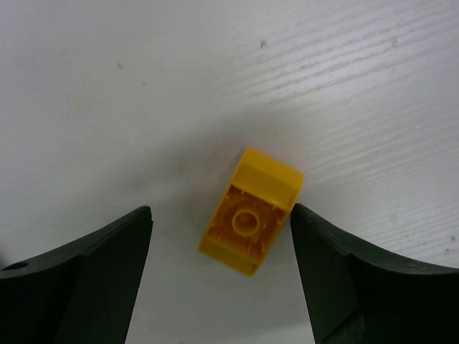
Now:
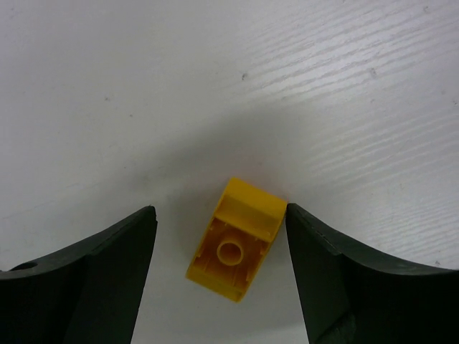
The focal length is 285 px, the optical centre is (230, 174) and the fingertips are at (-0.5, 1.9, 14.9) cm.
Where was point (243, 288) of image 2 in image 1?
[258, 259]
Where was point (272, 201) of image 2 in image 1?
[288, 172]
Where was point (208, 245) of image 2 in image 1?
[223, 215]
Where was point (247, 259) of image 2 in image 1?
[263, 229]
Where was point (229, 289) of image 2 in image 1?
[243, 261]
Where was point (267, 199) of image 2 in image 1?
[284, 170]
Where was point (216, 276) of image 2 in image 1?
[231, 246]
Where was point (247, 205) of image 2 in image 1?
[264, 173]
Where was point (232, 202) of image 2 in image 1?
[249, 170]
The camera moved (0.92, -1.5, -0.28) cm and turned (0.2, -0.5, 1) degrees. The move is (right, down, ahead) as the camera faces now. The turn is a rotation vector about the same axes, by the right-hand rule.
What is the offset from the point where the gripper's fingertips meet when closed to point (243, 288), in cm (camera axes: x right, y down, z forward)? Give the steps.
Same point in image 1: (258, 259)
Lens distortion: small
With the camera's turn undone = (258, 259) rotated by (-0.2, 0.5, -1) degrees = (262, 260)
Disparity in y = 260 - 288 = -28 px
Pixels from centre = 260 - 174 = 86 px
Depth = (focal length × move down - pixels from centre × move ahead) / disparity = (285 × (-1.5) - 86 × (-0.28)) / (-28) = (-427.5 - (-24.08)) / (-28) = -403.42 / (-28) = 14.4 cm
Right of the camera = (x - centre x) × depth / focal length = (243 - 230) × 14.4 / 285 = 0.7 cm
Down from the camera = (y - centre y) × depth / focal length = (288 - 174) × 14.4 / 285 = 5.8 cm
Offset = (right, down, depth) - fingertips = (0.7, 5.8, 14.4) - (-0.5, 1.9, 14.9) = (1.2, 3.9, -0.5) cm
Is that point where the fingertips would close? no
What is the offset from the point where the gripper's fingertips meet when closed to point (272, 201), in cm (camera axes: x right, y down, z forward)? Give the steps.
Same point in image 1: (288, 172)
Lens distortion: small
With the camera's turn undone = (288, 172) rotated by (-0.2, 0.5, -1) degrees = (291, 172)
Disparity in y = 172 - 201 = -29 px
Pixels from centre = 172 - 174 = -2 px
Depth = (focal length × move down - pixels from centre × move ahead) / disparity = (285 × (-1.5) - (-2) × (-0.28)) / (-29) = (-427.5 - 0.56) / (-29) = -428.06 / (-29) = 14.8 cm
Right of the camera = (x - centre x) × depth / focal length = (272 - 230) × 14.8 / 285 = 2.2 cm
Down from the camera = (y - centre y) × depth / focal length = (201 - 174) × 14.8 / 285 = 1.4 cm
Offset = (right, down, depth) - fingertips = (2.2, 1.4, 14.8) - (-0.5, 1.9, 14.9) = (2.7, -0.5, -0.1) cm
Is that point where the fingertips would close? maybe
